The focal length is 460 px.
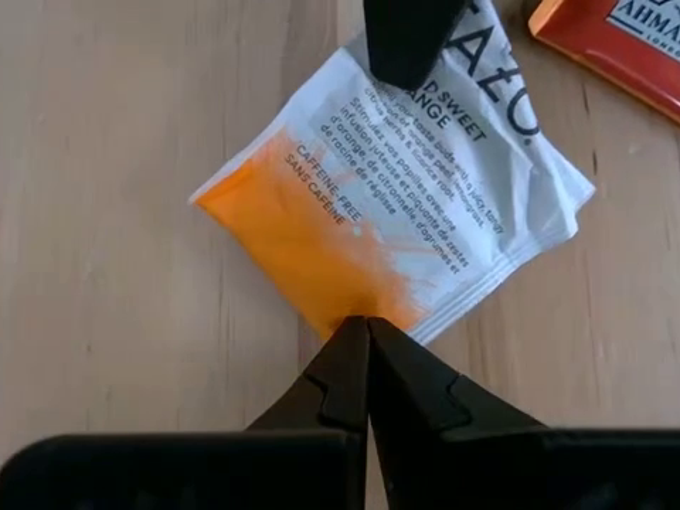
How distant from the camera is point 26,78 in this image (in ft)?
0.41

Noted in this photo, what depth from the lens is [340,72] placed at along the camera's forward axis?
0.347 ft

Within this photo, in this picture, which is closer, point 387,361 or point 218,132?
point 387,361

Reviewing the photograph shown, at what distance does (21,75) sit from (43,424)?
0.10m

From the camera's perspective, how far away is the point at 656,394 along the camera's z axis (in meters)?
0.10

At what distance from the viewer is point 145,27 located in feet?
0.41

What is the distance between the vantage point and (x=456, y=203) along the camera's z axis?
0.342 ft

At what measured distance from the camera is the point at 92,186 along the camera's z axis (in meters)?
0.12

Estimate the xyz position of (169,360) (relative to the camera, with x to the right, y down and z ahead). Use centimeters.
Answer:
(-4.2, 2.6, 11.1)

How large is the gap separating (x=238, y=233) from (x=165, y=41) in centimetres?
6.1

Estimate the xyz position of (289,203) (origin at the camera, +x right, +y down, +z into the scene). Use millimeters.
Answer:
(-12, -12, 107)

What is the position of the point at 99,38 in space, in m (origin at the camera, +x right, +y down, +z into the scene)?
(-0.067, -0.060, 0.126)

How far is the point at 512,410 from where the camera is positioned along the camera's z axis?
6.4 cm

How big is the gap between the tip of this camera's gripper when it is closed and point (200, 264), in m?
0.04

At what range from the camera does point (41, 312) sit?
0.12 metres

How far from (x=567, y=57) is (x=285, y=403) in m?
0.11

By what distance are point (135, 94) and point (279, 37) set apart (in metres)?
0.04

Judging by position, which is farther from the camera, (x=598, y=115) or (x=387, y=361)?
(x=598, y=115)

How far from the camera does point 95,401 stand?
0.11 m

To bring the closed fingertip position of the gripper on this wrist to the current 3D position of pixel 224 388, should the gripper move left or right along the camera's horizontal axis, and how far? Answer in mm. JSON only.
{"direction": "left", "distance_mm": 34}

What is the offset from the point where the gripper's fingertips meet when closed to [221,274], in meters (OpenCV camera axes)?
(-0.036, -0.014, 0.004)

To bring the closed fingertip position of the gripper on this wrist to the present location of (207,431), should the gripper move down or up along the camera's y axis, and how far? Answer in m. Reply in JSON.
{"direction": "down", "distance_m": 0.023}

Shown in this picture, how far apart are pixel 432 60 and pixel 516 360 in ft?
0.23

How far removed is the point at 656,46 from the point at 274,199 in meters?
0.10

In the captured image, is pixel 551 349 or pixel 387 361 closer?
pixel 387 361
